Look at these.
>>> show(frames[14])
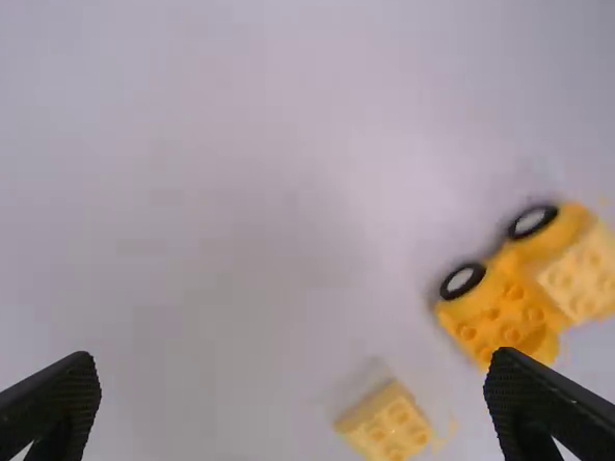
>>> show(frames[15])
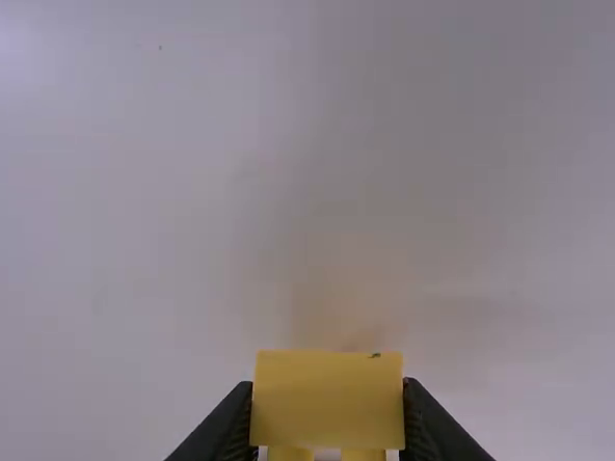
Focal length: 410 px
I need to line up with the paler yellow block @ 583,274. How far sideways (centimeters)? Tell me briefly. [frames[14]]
Estimate: 13.8 centimetres to the right.
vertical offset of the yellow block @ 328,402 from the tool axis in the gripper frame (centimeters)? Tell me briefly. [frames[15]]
Estimate: 0.7 centimetres up.
